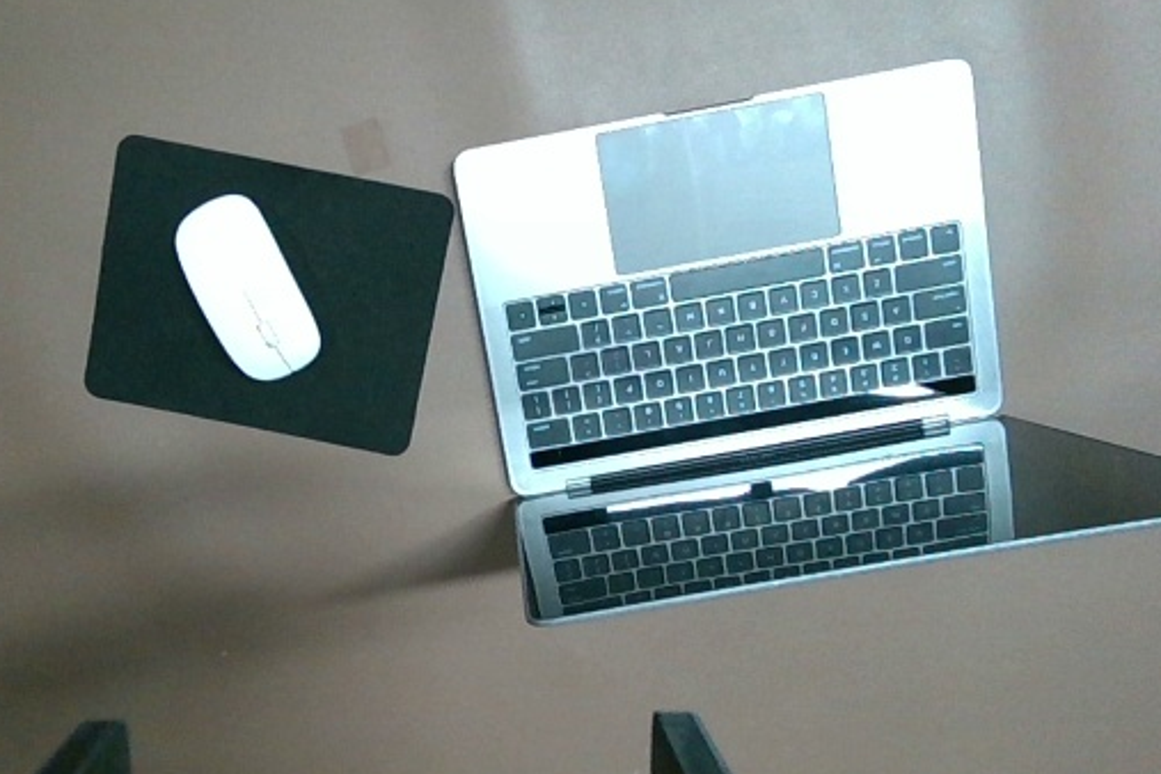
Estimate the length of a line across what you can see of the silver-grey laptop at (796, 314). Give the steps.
True size ~ 29.9 cm
Edge pixels: (491, 372), (988, 279)
Size in pixels = sqrt((988 - 491)**2 + (372 - 279)**2) = 506 px
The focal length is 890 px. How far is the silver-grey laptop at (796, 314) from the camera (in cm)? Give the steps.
Depth = focal length * true size / size in pixels = 890 * 29.9 / 506 = 52.6 cm
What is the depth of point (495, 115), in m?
0.521
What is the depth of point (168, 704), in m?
0.583
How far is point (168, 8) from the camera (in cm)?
51.9
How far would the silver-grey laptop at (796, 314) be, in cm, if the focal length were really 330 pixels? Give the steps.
Depth = focal length * true size / size in pixels = 330 * 29.9 / 506 = 19.5 cm
